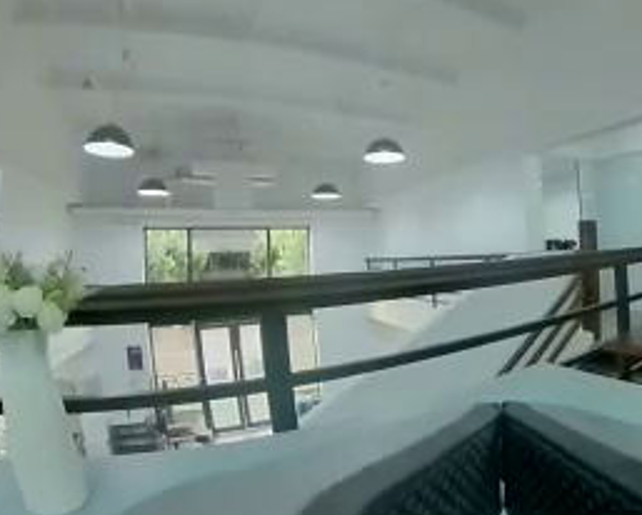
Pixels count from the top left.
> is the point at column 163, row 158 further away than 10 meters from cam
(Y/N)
N
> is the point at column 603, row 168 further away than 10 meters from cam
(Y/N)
N
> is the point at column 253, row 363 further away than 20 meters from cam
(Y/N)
N
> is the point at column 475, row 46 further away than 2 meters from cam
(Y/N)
Y
